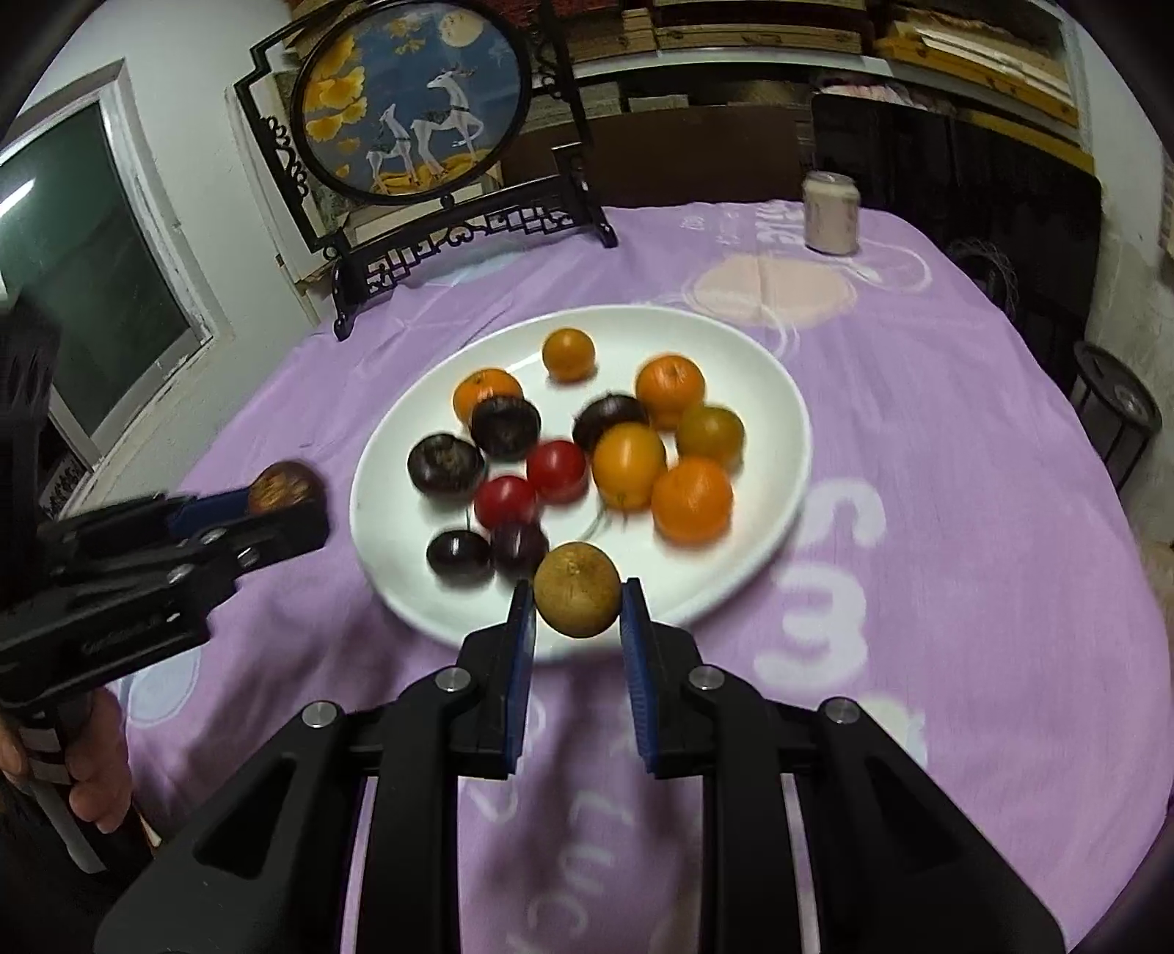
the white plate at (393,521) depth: 240 millimetres
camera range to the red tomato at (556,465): 223 millimetres
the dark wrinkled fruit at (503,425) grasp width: 40 millimetres
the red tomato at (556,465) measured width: 31 millimetres
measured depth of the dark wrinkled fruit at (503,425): 248 millimetres
